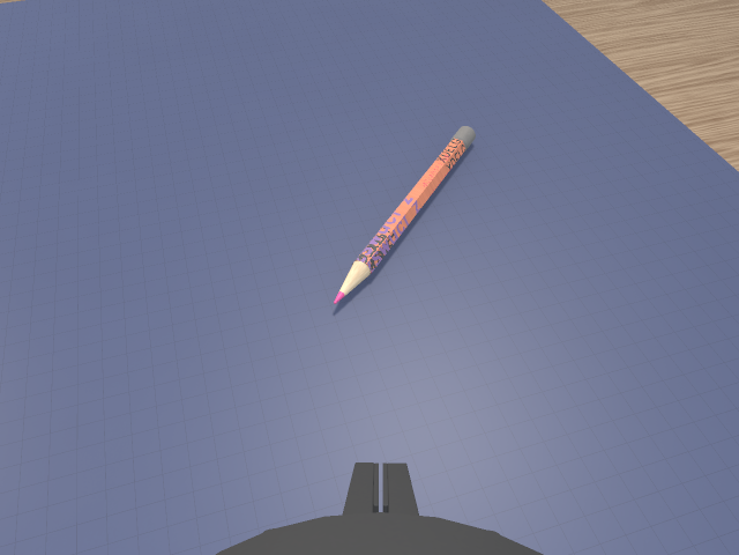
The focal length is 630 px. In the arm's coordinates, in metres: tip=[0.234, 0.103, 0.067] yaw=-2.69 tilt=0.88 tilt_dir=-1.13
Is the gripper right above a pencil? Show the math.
Pencil: pixel (407, 211)
Spot straight below the gripper: (379, 541)
Offset right in the image: about 0.013 m
Offset up in the image: about 0.143 m
Image right, in the arm's axes = (cos(yaw), sin(yaw)) = (cos(-2.69), sin(-2.69)) = (-0.900, -0.436)
Image up, in the arm's axes = (-sin(yaw), cos(yaw)) = (0.436, -0.900)
Move = offset right * image right + offset up * image up = 0.013 * (-0.900, -0.436) + 0.143 * (0.436, -0.900) = (0.051, -0.134) m
Goal = tip + move = (0.234, 0.103) + (0.051, -0.134) = (0.285, -0.031) m
Length of the move = sqrt(0.051^2 + (-0.134)^2) = 0.143 m
Lined up (within 0.02 m)? 0.143 >= 0.02, so no
